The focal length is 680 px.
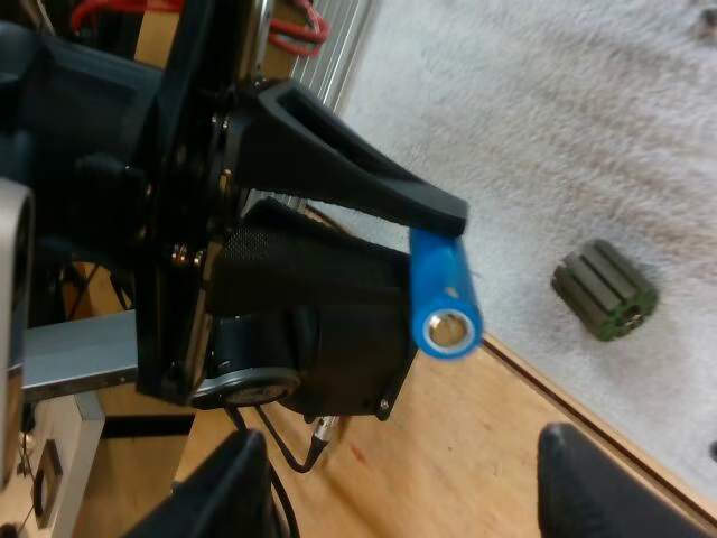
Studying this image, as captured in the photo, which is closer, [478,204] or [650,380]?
[650,380]

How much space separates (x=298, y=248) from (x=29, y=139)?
0.082 metres

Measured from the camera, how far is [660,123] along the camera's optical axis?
1.247ft

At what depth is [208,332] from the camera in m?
0.231

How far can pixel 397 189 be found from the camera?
0.208m

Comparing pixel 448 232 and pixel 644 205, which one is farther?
pixel 644 205

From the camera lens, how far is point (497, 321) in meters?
0.453

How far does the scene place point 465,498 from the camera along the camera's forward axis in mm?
458

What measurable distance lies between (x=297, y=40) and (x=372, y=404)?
353 millimetres

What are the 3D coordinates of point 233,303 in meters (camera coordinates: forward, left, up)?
(0.216, 0.042, -0.007)

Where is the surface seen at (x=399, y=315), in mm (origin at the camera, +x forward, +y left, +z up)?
(516, -25, -27)

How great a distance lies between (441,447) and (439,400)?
1.28 inches

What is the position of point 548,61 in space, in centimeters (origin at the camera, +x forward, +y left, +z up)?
(44.6, -11.8, 14.3)

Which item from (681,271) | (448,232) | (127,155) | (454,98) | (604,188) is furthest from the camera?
(454,98)

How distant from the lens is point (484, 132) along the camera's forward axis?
18.97 inches

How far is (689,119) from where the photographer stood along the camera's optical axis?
1.206 ft

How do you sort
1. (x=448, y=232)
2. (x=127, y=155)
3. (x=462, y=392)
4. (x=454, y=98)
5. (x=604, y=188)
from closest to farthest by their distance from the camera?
(x=127, y=155) < (x=448, y=232) < (x=604, y=188) < (x=462, y=392) < (x=454, y=98)

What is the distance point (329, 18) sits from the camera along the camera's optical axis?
0.628 meters

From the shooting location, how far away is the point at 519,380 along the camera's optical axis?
43.6 cm

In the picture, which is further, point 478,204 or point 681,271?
point 478,204

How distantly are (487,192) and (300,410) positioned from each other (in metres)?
0.205

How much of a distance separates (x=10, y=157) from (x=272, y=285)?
0.080m

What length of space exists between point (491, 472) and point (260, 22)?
333mm
